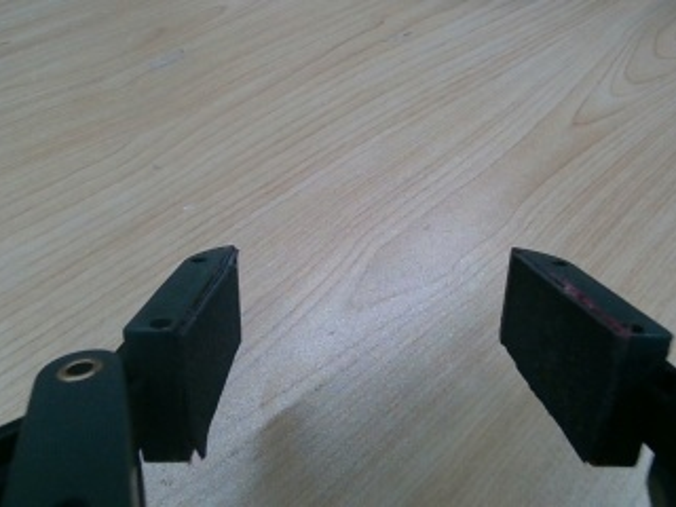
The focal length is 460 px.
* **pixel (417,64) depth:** 23.1 cm
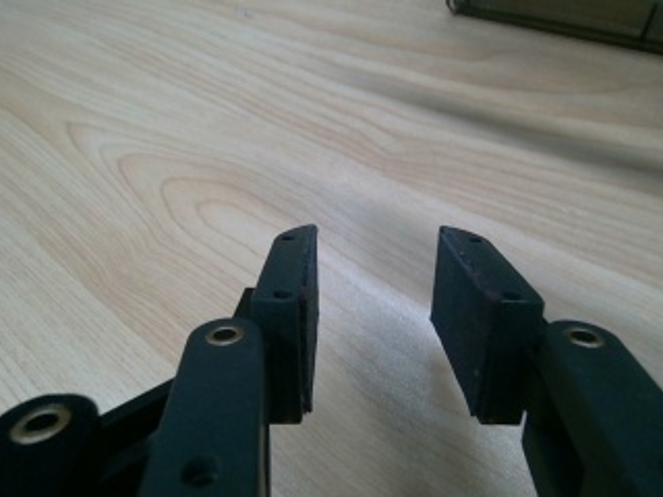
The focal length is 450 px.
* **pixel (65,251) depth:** 16.2 cm
